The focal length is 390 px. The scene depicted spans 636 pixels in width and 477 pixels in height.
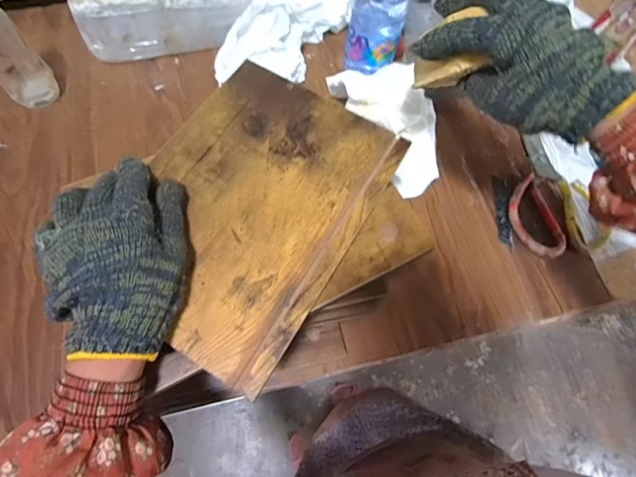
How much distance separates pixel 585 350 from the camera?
136.0 centimetres

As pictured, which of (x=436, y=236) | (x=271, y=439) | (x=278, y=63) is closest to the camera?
(x=436, y=236)

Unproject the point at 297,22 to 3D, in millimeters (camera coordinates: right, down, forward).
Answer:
(-33, -328, 586)

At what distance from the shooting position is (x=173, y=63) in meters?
0.569

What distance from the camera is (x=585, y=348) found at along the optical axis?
1.362 metres

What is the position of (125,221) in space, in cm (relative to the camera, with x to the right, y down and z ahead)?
(-12.3, -1.1, 23.8)

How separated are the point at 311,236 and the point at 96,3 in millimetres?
443

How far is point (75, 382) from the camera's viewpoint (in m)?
0.216

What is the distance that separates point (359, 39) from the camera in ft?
1.686

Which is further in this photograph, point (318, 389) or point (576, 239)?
point (318, 389)

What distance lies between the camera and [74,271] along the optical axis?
23.5cm

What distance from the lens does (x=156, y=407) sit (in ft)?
1.219

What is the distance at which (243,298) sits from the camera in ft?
0.914

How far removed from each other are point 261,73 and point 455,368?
1201mm

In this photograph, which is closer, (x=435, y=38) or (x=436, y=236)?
(x=435, y=38)

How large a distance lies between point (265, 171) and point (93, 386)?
0.646 feet

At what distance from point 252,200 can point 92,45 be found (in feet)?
1.390

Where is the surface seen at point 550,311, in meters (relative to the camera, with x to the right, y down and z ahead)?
(0.272, 0.086, 0.471)

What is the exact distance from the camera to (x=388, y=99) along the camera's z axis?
459mm

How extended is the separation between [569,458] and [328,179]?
1381mm

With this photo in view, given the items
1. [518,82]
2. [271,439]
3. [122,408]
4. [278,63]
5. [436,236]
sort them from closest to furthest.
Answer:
[122,408] < [518,82] < [436,236] < [278,63] < [271,439]

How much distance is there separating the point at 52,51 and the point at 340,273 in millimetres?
582

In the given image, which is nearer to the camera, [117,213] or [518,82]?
[117,213]
